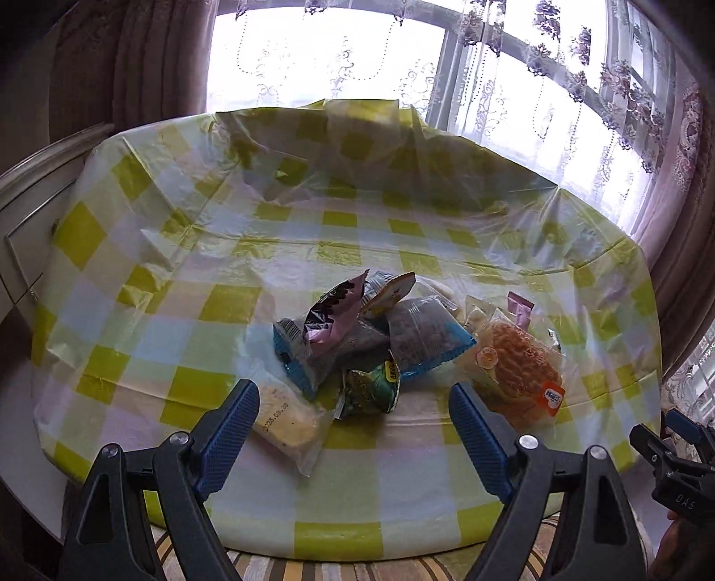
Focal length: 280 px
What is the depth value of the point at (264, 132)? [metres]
0.434
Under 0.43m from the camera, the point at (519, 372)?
Yes.
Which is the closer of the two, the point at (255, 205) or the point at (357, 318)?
point at (357, 318)
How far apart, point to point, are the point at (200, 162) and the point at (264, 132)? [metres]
0.150
